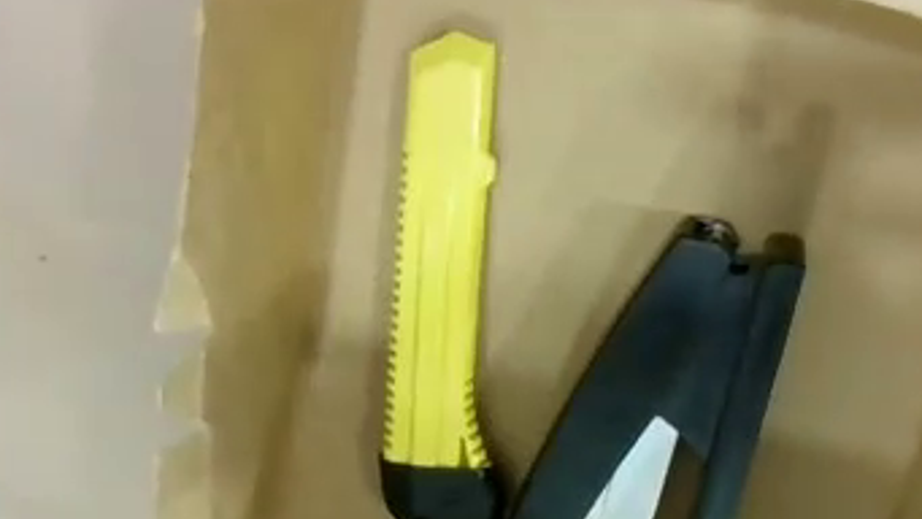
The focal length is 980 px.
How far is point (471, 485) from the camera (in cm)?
28.3
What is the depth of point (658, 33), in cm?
23.7
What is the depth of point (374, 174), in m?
0.27
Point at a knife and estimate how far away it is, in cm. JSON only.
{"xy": [444, 282], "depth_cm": 26.2}
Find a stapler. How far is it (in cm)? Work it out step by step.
Position in the image: (661, 447)
Endpoints: (577, 384), (750, 460)
Size in the image = √((750 − 577)² + (460 − 384)²) = 189 px
True size ≈ 4.9 cm
Distance from the camera = focal length × true size ÷ size in the image = 980 × 4.9 ÷ 189 = 25.4 cm
